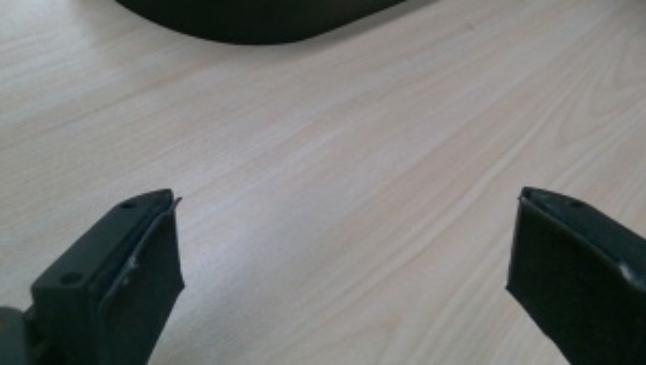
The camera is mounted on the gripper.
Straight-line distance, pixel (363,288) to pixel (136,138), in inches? Estimated: 3.7 in.
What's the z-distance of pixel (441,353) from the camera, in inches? Roughly 6.1 in from the viewpoint.
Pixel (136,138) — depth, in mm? The camera is 159 mm from pixel (136,138).
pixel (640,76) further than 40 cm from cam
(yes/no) no
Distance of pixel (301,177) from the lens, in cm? Approximately 17.4 cm.
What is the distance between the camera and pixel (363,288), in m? About 0.158 m from the camera.
